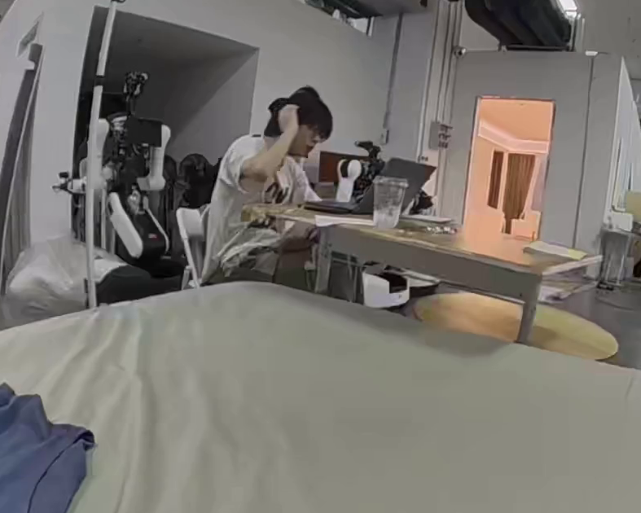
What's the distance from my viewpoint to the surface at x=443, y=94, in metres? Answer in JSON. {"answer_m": 6.10}
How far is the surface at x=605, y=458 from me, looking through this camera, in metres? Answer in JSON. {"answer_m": 0.41}
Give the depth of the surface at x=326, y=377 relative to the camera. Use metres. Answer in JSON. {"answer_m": 0.64}
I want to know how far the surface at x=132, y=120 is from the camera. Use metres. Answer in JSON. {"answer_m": 2.75}
